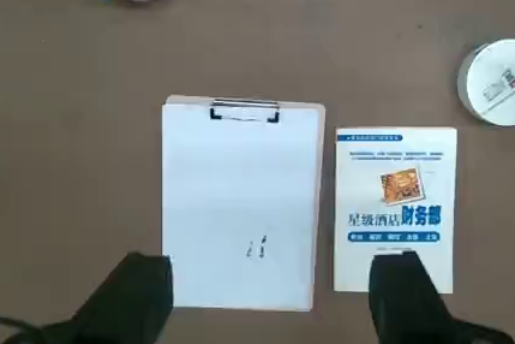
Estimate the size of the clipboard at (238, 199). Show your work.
Actual size ~ 30.6 cm
Edge pixels: (233, 306), (244, 100)
Size in the image = sqrt((244 - 233)**2 + (306 - 100)**2) = 206 px
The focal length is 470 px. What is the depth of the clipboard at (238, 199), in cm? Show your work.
Distance = focal length * actual size / size in the image = 470 * 30.6 / 206 = 69.8 cm
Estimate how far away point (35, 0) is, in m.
0.633
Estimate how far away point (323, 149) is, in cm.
66.2
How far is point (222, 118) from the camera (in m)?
0.647
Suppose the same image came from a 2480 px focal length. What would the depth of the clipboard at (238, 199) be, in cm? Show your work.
Distance = focal length * actual size / size in the image = 2480 * 30.6 / 206 = 368.4 cm
